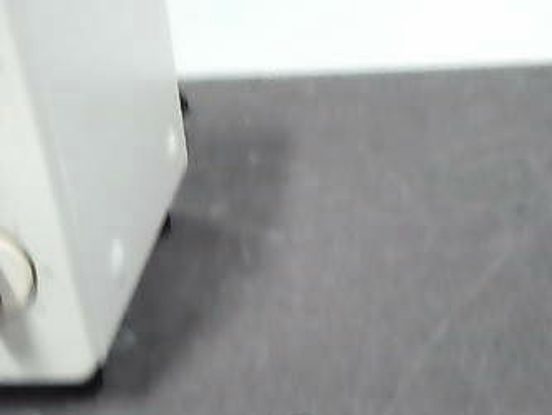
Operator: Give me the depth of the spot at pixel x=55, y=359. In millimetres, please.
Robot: Roughly 287 mm.
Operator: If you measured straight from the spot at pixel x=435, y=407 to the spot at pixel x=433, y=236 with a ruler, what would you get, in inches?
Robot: Roughly 5.7 in.
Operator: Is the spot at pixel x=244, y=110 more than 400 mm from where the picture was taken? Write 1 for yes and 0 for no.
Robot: 1
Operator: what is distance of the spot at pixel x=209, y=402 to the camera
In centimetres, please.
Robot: Roughly 31.6 cm.
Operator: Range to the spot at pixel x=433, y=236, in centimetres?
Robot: Roughly 43.3 cm.
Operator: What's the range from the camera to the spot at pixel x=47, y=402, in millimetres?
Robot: Roughly 322 mm.
